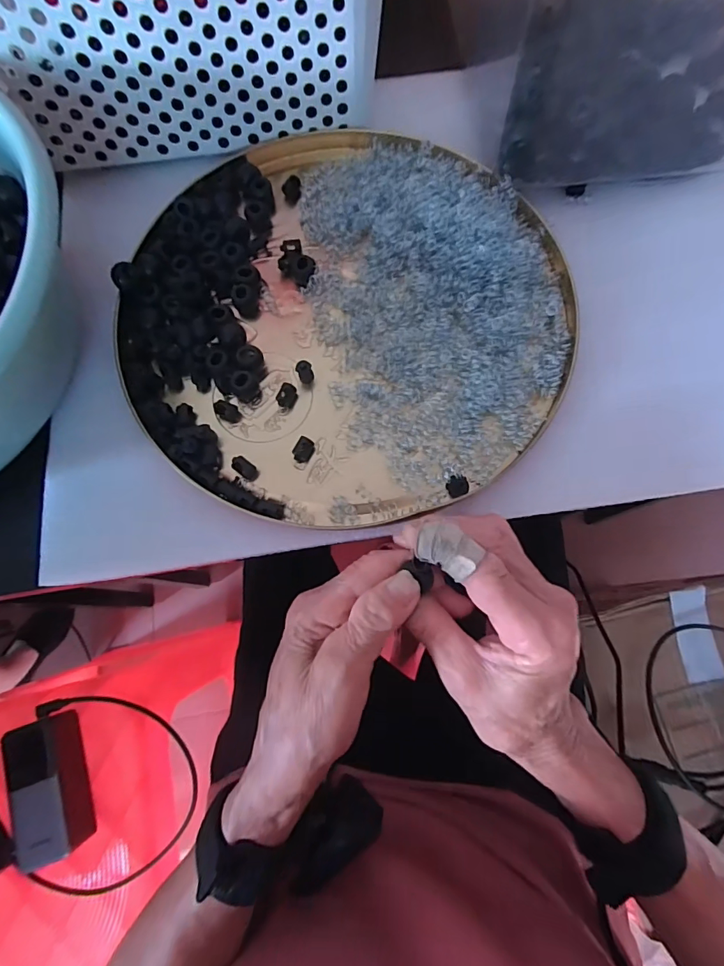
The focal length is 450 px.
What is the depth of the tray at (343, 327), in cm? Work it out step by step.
Edge pixels: (116, 327), (577, 327)
Physical size ≈ 30.6 cm
Size in the image = 577 − 116 = 461 px
Distance = focal length × physical size ÷ size in the image = 450 × 30.6 ÷ 461 = 29.9 cm
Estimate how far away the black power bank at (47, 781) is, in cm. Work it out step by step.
Edge pixels: (37, 720), (57, 862)
Physical size ≈ 14.8 cm
Size in the image = √((57 − 37)² + (862 − 720)²) = 143 px
Distance = focal length × physical size ÷ size in the image = 450 × 14.8 ÷ 143 = 46.6 cm
